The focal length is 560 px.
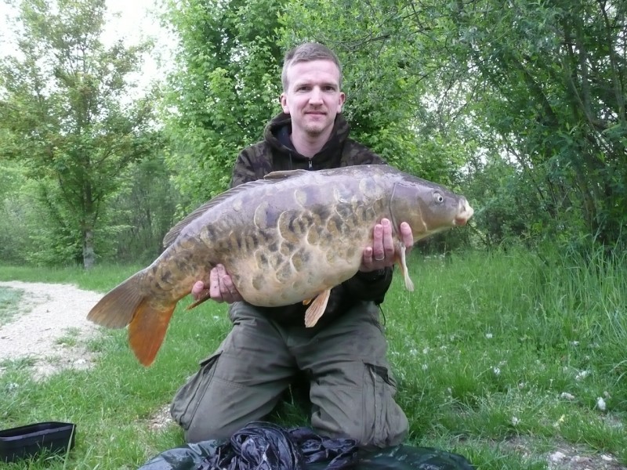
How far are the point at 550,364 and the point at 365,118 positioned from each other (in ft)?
14.8

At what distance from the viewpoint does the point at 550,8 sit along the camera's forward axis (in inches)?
99.0

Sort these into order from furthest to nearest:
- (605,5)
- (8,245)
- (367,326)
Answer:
(8,245) > (605,5) > (367,326)

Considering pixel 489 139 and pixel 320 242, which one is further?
pixel 489 139

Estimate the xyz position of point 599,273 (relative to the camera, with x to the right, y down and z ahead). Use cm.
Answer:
(142, 19, 277)

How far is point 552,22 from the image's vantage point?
2.50m

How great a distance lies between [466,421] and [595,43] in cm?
206

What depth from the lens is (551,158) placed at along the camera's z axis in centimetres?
279

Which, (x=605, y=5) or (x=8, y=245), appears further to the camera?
(x=8, y=245)

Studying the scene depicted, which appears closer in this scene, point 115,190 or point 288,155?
point 288,155

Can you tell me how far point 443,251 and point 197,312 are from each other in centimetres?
466

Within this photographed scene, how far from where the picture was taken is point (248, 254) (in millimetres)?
1638

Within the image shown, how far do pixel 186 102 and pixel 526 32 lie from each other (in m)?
5.62

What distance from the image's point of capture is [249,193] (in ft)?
5.42

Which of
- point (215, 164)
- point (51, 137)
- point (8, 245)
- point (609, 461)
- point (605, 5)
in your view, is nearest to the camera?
point (609, 461)

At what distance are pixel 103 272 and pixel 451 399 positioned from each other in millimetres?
7858

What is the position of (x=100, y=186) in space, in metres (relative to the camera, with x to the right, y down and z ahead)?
(-4.14, -0.95, 10.81)

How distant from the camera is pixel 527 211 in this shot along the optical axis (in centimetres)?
367

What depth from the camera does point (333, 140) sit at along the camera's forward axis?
2062 mm

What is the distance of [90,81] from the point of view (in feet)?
33.3

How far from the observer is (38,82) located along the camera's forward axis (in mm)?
10055

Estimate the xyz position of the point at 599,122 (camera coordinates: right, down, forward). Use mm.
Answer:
(1440, -565, 2795)

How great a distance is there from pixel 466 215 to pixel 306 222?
50cm
